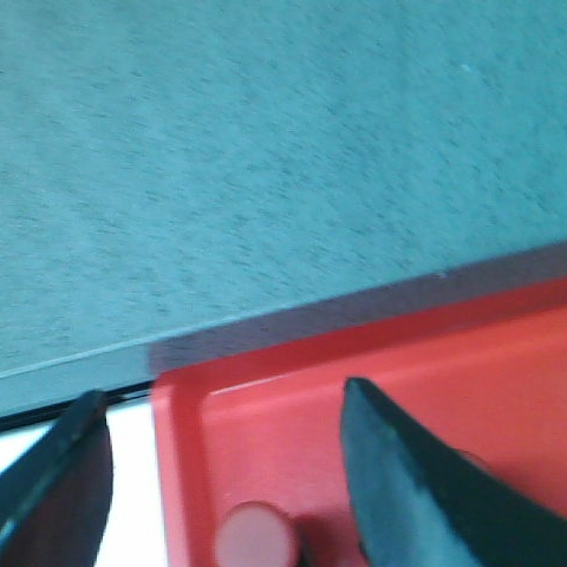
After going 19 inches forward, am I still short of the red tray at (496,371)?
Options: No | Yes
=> No
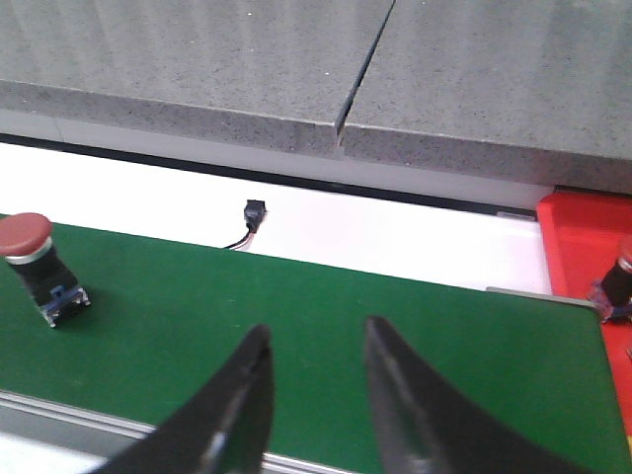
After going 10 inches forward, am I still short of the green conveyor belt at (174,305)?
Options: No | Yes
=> No
